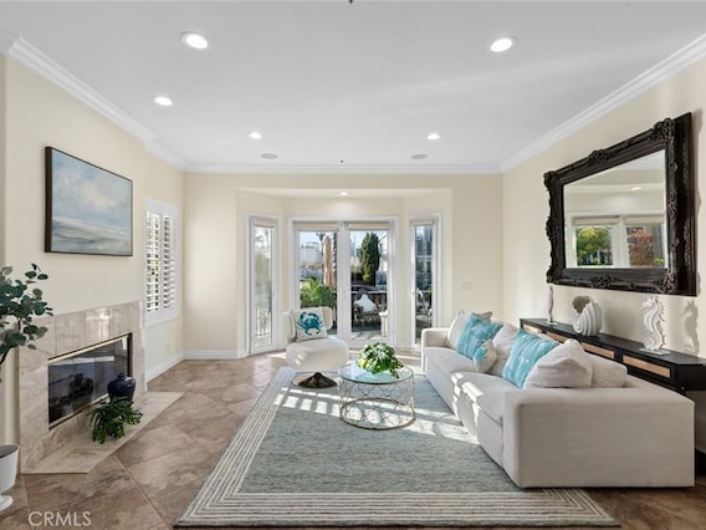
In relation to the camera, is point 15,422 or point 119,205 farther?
point 119,205

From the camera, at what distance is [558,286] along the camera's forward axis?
4.17 meters

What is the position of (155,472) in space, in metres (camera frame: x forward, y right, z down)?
(2.45, -1.39, 1.46)

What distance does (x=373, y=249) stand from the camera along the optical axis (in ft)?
20.4

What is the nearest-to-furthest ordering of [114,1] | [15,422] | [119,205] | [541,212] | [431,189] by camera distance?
[114,1], [15,422], [119,205], [541,212], [431,189]

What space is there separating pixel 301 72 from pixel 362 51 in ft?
1.77

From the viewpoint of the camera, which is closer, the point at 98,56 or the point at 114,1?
the point at 114,1

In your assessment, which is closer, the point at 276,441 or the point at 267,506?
the point at 267,506

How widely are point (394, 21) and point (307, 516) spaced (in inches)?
118

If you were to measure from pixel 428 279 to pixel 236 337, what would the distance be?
3229 millimetres

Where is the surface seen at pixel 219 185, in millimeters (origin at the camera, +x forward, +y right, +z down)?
(5334, -2044, -1204)

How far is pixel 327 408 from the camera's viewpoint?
11.6 ft

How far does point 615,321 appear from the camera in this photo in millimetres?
3336

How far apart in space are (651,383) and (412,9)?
292 cm

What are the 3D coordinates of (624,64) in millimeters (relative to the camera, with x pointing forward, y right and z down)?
(2781, 2074, -1537)

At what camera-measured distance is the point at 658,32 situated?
2.41 meters

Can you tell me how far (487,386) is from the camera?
2968 millimetres

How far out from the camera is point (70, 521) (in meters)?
1.96

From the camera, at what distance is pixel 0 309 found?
206 cm

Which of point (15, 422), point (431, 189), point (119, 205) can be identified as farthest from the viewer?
point (431, 189)

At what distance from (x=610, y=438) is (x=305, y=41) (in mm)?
3243

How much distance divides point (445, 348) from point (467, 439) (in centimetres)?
146

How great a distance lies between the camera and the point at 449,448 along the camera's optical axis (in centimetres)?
276
